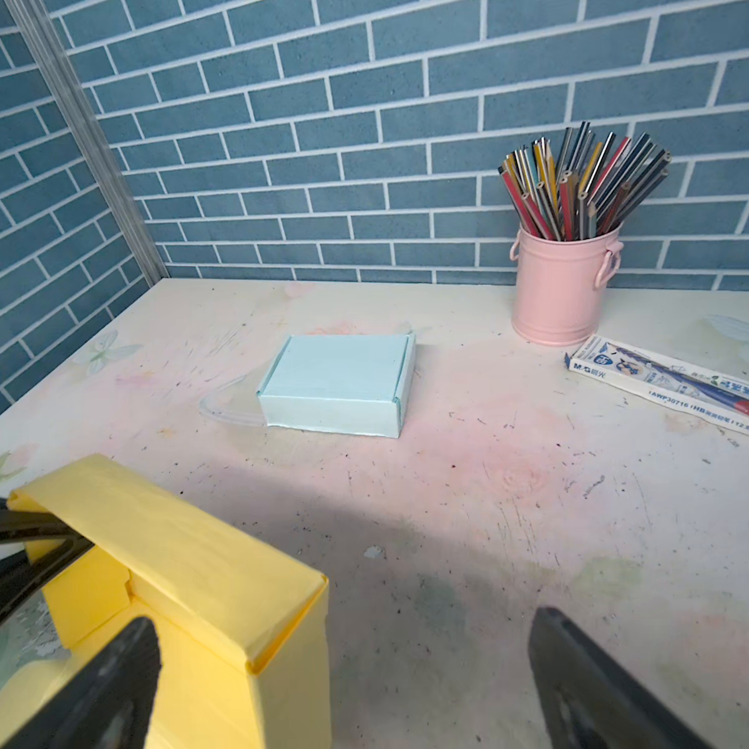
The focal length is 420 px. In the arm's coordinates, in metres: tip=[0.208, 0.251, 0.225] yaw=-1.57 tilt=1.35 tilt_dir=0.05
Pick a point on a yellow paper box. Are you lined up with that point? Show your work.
Yellow paper box: pixel (235, 604)
Spot straight below the gripper: below the image
Error right in the image ≈ -0.043 m
Error up in the image ≈ 0.027 m
Image right, in the arm's axes = (cos(yaw), sin(yaw)) = (cos(-1.57), sin(-1.57)) = (0.001, -1.000)
Image up, in the arm's axes = (-sin(yaw), cos(yaw)) = (1.000, 0.001)
Move = error right × image right + error up × image up = -0.043 × (0.001, -1.000) + 0.027 × (1.000, 0.001) = (0.027, 0.043) m
Target = tip + move = (0.208, 0.251) + (0.027, 0.043) = (0.235, 0.294) m
Length of the move = √(0.027² + 0.043²) = 0.051 m
Lined up (within 0.02 m)? 0.051 ≥ 0.02, so no
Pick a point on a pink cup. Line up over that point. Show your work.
Pink cup: pixel (563, 271)
Spot straight below the gripper: below the image
Error right in the image ≈ 0.206 m
Error up in the image ≈ 0.353 m
Image right, in the arm's axes = (cos(yaw), sin(yaw)) = (cos(-1.57), sin(-1.57)) = (0.001, -1.000)
Image up, in the arm's axes = (-sin(yaw), cos(yaw)) = (1.000, 0.001)
Move = error right × image right + error up × image up = 0.206 × (0.001, -1.000) + 0.353 × (1.000, 0.001) = (0.353, -0.206) m
Target = tip + move = (0.208, 0.251) + (0.353, -0.206) = (0.561, 0.045) m
Length of the move = √(0.353² + (-0.206)²) = 0.409 m
Already lined up (within 0.02 m)? 0.409 ≥ 0.02, so no
